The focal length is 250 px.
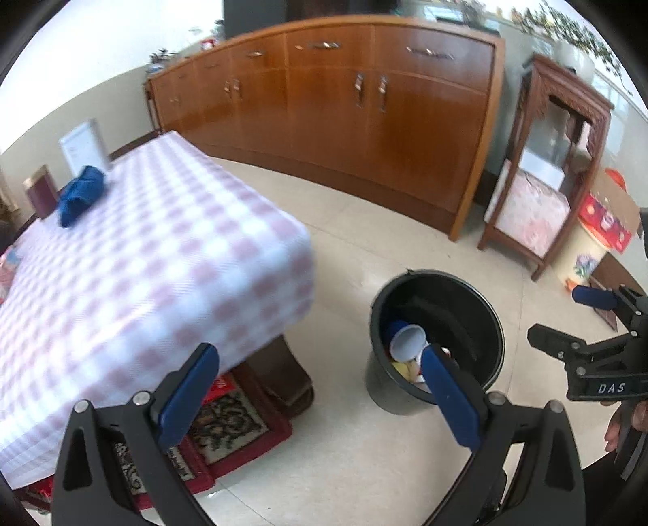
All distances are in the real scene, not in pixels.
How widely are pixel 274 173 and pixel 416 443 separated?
1254 mm

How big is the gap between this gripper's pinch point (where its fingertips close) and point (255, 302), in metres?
0.05

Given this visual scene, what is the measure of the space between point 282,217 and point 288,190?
967mm

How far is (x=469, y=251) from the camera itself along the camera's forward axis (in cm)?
79.4

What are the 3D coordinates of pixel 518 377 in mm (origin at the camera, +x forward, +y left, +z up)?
(472, -557, -283)

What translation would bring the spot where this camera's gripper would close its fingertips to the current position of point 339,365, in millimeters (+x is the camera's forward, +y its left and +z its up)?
(419, -52, -174)

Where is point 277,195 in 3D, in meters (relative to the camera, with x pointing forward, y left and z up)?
(1.045, 0.176, 0.356)

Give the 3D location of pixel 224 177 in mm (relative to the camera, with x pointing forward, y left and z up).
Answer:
(221, 93, 99)

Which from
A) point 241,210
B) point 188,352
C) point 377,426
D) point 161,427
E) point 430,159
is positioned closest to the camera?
point 161,427

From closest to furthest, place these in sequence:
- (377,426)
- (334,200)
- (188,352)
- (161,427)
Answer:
(161,427)
(188,352)
(377,426)
(334,200)

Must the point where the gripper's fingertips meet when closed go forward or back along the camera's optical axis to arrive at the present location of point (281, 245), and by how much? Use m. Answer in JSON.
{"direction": "forward", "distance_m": 0.023}

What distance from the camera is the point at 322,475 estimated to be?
0.38 metres

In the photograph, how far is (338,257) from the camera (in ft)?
2.56

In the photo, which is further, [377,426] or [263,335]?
[377,426]

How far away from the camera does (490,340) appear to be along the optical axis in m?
0.35

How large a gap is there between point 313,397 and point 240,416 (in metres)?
0.14

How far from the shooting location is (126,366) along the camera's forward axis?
0.360 feet

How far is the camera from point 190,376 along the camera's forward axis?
3.06 inches

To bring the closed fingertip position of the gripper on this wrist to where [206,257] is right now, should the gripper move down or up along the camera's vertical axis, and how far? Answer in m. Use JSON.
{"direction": "up", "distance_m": 0.046}

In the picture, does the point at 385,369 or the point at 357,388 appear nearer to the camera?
the point at 385,369

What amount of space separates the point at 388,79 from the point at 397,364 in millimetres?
814

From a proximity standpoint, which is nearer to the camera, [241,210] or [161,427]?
[161,427]

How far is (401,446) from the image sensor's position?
1.356ft

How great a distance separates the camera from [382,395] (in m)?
0.42

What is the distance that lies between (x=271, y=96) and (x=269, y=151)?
0.30 meters

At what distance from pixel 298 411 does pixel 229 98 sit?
1393 millimetres

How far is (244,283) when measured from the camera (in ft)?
0.47
